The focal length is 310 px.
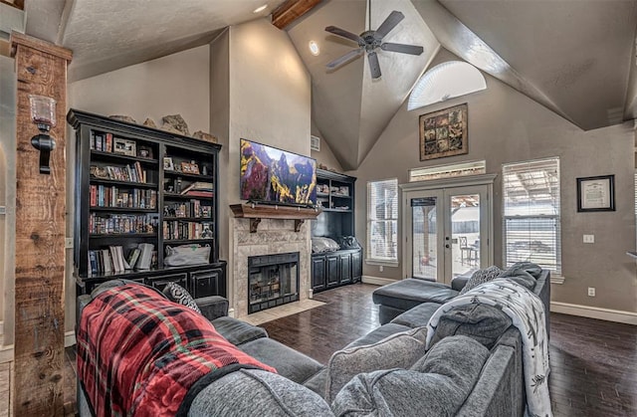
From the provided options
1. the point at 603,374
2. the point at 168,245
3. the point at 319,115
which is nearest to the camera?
the point at 603,374

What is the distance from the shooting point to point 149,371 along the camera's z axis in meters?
0.98

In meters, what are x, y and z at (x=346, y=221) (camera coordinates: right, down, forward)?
(0.67, 0.31, 7.21)

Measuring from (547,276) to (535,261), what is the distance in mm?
2224

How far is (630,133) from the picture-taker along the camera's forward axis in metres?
4.12

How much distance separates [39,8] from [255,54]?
2.91 m

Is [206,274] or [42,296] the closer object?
[42,296]

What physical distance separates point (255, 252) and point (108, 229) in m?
1.90

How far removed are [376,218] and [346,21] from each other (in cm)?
390

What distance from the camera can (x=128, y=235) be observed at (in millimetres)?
3508

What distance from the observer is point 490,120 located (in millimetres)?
5289

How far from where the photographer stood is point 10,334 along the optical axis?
9.73 ft

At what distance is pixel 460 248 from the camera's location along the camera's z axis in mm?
5547

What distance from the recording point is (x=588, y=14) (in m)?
2.90

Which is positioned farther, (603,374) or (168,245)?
(168,245)

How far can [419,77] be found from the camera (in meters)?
6.09

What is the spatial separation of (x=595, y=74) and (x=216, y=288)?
5.29 metres

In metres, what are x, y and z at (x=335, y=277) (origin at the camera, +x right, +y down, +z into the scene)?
(0.36, 1.40, 6.24)

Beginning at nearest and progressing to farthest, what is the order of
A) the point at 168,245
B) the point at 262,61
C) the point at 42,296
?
the point at 42,296 → the point at 168,245 → the point at 262,61

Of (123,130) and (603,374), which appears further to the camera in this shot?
(123,130)

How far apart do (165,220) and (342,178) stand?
399 cm

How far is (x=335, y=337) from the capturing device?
11.7 feet

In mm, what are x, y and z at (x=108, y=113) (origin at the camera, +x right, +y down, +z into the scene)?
(-2514, -1134, 3664)
